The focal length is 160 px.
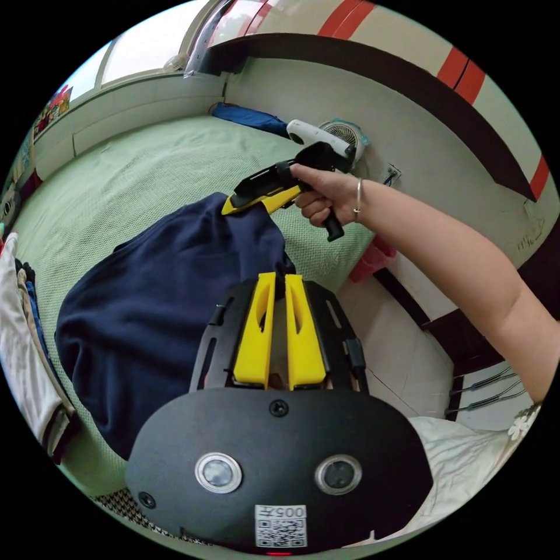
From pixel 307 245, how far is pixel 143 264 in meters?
0.385

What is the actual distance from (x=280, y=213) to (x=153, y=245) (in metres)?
0.335

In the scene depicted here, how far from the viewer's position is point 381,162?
29.15 inches

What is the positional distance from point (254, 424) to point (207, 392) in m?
0.021

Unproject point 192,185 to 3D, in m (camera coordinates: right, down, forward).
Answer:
(-0.263, -0.293, 0.390)

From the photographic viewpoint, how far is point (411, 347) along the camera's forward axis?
1.183 metres

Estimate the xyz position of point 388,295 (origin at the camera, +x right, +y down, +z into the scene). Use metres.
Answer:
(0.991, 0.097, 1.327)

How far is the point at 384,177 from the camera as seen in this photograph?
31.07 inches

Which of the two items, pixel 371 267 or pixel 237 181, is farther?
pixel 371 267

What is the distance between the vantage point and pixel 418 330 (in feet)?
4.260

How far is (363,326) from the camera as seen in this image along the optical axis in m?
1.110

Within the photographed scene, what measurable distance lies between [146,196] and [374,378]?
1.560 meters

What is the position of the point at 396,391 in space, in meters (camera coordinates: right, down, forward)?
(0.932, 0.866, 0.966)

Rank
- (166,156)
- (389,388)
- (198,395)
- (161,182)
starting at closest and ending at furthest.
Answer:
(198,395), (161,182), (166,156), (389,388)

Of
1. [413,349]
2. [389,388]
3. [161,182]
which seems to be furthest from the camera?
[413,349]

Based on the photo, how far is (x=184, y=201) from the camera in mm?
357

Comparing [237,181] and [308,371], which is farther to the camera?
[237,181]

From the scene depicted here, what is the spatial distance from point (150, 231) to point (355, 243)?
1.981 feet

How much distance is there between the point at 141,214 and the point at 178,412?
1.560 feet

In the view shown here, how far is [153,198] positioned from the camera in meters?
0.336

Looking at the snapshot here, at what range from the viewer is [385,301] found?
50.41 inches

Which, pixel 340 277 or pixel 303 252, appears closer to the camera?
pixel 303 252

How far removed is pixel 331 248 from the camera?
0.458 metres
